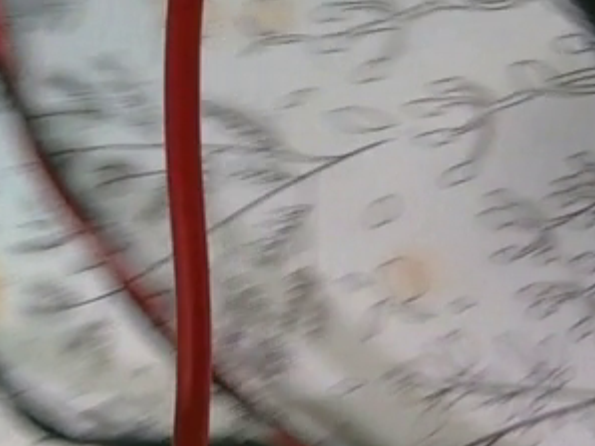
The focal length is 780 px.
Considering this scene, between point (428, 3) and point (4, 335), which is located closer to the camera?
point (428, 3)

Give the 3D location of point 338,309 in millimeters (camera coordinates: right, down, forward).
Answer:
(8, 17, 159)

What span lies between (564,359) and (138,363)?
0.10 metres

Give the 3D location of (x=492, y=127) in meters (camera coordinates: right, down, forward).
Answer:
(0.031, -0.015, 0.134)

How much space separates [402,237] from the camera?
148 millimetres

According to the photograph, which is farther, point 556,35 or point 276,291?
point 276,291

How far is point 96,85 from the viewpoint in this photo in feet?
0.56

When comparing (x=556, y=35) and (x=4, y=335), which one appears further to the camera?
(x=4, y=335)

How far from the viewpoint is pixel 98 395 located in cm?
20.7

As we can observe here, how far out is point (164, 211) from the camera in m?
0.17

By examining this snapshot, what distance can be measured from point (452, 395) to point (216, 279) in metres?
0.06

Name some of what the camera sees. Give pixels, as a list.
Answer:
- red cable (192, 175)

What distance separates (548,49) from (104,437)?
151 millimetres

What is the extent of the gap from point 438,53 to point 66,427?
152 millimetres

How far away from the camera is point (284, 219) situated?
159 millimetres

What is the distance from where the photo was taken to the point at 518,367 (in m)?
0.14

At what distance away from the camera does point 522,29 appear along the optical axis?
0.13 meters

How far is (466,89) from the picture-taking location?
134 millimetres
